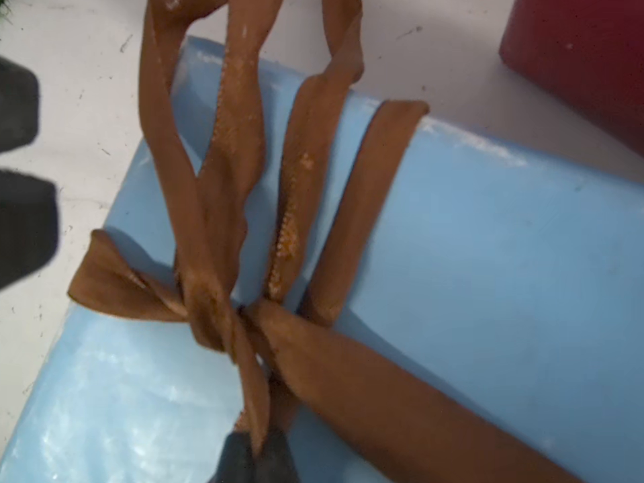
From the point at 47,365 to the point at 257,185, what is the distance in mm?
71

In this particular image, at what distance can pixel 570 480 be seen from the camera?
9.1 centimetres

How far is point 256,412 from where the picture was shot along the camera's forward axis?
8.8cm

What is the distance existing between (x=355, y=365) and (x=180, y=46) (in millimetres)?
86

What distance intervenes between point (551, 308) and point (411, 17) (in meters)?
0.132

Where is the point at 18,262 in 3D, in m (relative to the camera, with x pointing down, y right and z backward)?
(0.003, -0.044, -0.060)

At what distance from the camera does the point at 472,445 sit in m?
0.092

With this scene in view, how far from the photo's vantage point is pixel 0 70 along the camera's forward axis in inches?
2.84

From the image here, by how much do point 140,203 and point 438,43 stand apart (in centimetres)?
13.4

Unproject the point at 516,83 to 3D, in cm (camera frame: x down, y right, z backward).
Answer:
(-5.6, 7.0, -17.7)

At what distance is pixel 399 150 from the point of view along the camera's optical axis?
0.101 meters

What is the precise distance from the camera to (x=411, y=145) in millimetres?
101

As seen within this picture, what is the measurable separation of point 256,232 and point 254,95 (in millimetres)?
29

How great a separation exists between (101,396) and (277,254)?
54 mm

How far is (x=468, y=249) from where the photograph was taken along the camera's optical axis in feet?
0.323

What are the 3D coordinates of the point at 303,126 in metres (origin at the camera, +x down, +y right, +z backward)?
(-0.025, -0.005, -0.102)

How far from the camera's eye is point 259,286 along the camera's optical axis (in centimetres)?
10.1

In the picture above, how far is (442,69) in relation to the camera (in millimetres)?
182
